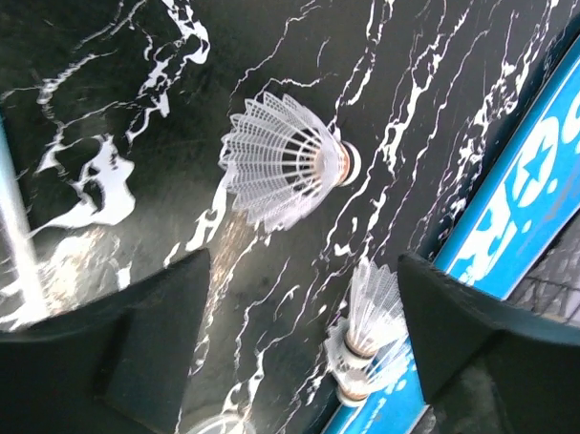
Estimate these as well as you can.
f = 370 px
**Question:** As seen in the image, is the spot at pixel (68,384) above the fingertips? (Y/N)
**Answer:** N.

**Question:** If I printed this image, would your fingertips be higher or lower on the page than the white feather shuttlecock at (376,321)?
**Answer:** The fingertips are higher in the image.

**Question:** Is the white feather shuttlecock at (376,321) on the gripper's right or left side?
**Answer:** Right for the white feather shuttlecock at (376,321).

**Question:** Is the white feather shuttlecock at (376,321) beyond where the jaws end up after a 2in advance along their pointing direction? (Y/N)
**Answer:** N.

